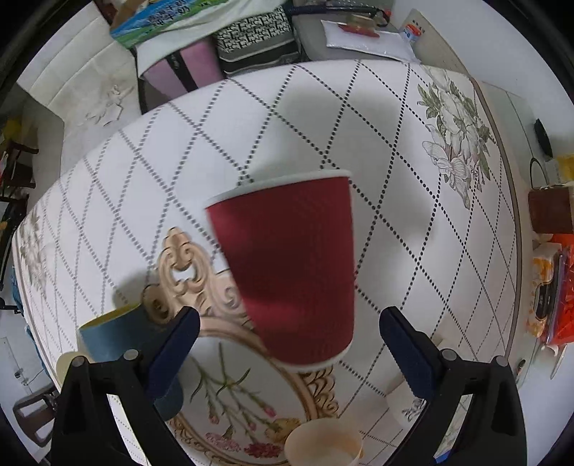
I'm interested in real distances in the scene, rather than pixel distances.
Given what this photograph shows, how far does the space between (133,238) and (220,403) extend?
0.187 metres

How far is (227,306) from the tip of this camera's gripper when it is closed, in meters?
0.068

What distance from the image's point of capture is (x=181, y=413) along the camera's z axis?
0.178 meters

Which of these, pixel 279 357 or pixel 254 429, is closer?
pixel 279 357

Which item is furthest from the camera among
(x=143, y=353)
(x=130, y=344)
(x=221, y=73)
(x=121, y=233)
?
(x=221, y=73)

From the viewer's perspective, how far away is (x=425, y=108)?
0.557 feet

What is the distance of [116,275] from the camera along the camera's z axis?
0.555ft

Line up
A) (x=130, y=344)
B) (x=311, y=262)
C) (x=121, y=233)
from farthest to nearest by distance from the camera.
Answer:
(x=121, y=233) > (x=130, y=344) > (x=311, y=262)

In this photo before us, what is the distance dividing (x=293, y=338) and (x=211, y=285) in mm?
89

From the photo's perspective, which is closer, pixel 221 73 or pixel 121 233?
pixel 121 233

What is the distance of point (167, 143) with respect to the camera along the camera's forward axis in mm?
165

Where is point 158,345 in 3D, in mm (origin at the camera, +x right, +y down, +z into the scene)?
(-53, 41, 71)

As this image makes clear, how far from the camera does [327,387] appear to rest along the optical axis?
18.0 centimetres

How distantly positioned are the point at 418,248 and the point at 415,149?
0.095 meters

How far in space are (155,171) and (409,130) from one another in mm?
243

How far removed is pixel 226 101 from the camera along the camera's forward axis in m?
0.164

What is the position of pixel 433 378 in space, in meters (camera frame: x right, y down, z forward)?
(0.053, 0.049, 0.056)

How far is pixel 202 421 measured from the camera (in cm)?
17.9

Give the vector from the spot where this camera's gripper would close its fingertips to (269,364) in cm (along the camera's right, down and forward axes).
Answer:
(-1.7, 7.4, 4.6)

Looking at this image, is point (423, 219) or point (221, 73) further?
point (221, 73)

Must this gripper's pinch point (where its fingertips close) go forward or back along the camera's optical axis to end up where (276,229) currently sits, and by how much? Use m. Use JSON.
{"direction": "back", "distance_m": 0.036}

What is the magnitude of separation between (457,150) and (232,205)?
24.1cm

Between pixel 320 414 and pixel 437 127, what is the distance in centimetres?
33.3

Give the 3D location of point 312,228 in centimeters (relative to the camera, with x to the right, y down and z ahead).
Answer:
(1.0, -0.7, 9.6)

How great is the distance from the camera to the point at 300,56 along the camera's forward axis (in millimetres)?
555

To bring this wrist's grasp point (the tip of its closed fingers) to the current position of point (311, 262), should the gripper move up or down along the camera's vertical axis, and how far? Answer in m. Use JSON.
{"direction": "up", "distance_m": 0.026}

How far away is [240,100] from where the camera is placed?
0.164 m
